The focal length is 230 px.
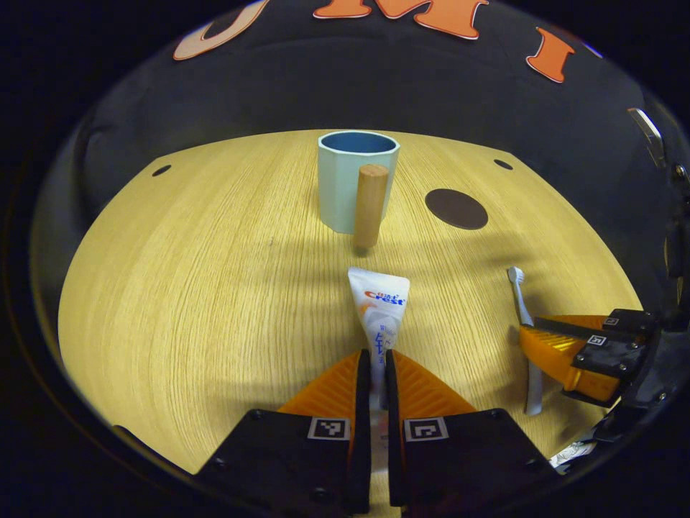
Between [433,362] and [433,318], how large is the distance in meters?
0.04

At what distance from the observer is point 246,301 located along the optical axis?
18.8 centimetres

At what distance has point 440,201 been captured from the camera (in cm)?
27.4

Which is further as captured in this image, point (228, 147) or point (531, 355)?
point (228, 147)

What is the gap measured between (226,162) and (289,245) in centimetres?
28.5

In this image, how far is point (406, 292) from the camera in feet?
0.54

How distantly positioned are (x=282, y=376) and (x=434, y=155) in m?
0.45

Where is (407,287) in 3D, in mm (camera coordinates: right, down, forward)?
(47, 25, 169)

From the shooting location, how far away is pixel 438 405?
0.07 m

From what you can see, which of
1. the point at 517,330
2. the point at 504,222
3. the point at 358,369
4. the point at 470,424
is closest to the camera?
the point at 470,424

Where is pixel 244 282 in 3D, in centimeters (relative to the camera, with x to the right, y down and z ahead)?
(-9.6, 2.4, 20.1)

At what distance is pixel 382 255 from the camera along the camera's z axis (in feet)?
0.71

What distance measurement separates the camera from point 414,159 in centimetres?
35.5

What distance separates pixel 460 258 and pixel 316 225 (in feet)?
0.52

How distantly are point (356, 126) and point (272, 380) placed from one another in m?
0.51

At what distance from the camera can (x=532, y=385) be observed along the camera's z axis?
4.67 inches

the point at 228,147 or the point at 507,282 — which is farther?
the point at 228,147

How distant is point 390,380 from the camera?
102mm

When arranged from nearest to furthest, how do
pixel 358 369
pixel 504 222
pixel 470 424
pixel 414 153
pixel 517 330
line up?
pixel 470 424 < pixel 358 369 < pixel 517 330 < pixel 504 222 < pixel 414 153

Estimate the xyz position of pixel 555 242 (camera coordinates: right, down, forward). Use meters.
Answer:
(0.320, -0.033, 0.243)

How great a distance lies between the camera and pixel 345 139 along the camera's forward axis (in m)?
0.21

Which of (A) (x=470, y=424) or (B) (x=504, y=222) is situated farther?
(B) (x=504, y=222)

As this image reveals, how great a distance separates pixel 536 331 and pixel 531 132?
1.937 feet
